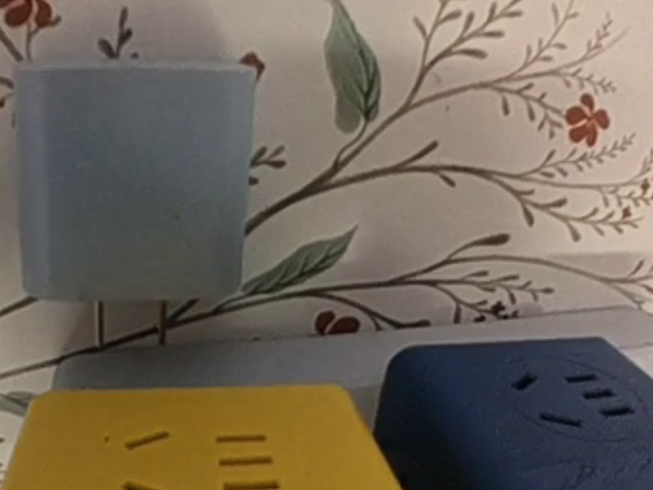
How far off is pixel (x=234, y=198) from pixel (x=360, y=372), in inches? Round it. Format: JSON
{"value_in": 2}
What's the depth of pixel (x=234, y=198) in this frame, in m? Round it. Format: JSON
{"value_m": 0.11}
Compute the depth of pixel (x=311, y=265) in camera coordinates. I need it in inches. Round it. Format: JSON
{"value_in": 6}
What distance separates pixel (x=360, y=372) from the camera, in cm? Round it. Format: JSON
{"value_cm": 15}
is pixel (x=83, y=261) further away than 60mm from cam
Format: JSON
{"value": true}
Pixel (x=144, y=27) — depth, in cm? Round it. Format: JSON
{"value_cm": 12}
